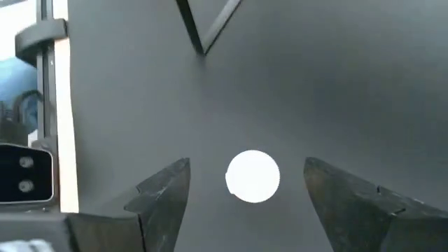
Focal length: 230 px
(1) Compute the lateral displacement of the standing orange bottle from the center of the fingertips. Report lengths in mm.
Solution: Something like 4 mm to the right.
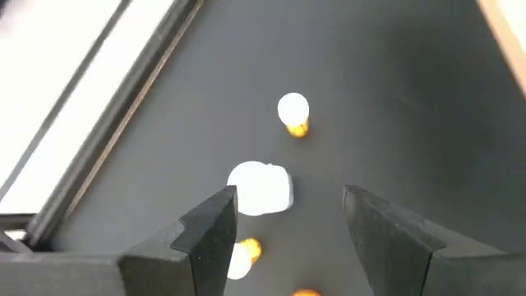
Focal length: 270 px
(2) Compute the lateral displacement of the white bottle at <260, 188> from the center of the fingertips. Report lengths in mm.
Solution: Something like 14 mm to the left.
